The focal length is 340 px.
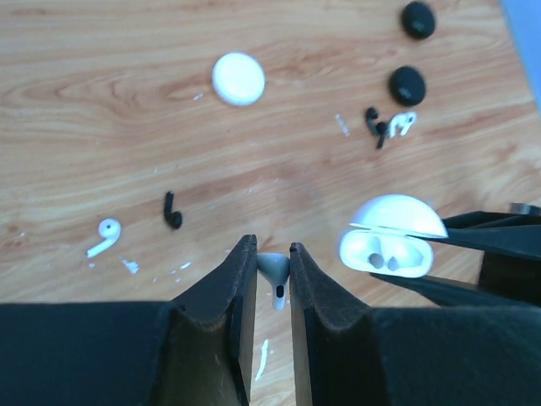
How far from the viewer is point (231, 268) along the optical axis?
0.350 ft

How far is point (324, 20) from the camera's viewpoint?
38.7cm

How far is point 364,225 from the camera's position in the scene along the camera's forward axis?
15.9 centimetres

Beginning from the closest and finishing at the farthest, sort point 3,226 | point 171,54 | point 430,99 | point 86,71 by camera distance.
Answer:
point 3,226 → point 86,71 → point 171,54 → point 430,99

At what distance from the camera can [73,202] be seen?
261 millimetres

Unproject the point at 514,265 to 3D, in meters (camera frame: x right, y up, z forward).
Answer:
(0.140, -0.036, 0.192)

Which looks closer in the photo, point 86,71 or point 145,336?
point 145,336

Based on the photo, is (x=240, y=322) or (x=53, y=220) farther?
(x=53, y=220)

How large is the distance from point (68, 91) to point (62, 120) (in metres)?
0.025

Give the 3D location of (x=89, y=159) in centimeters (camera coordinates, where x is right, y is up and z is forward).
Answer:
(-14.3, 3.4, 27.0)

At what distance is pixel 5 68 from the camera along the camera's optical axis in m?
0.258

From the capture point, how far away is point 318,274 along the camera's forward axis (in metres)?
0.102

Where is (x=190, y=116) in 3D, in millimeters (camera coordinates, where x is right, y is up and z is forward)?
(-71, 77, 308)

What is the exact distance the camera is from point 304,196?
33.9cm

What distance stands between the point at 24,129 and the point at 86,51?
3.22 inches

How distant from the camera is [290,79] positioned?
0.356m

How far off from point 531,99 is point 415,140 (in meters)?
0.272

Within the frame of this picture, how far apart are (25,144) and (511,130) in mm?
589

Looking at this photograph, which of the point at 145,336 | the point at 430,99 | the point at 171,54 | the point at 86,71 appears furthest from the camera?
the point at 430,99

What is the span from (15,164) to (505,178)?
1.834 feet

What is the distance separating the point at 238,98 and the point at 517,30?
1.929 feet

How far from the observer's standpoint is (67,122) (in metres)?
0.269
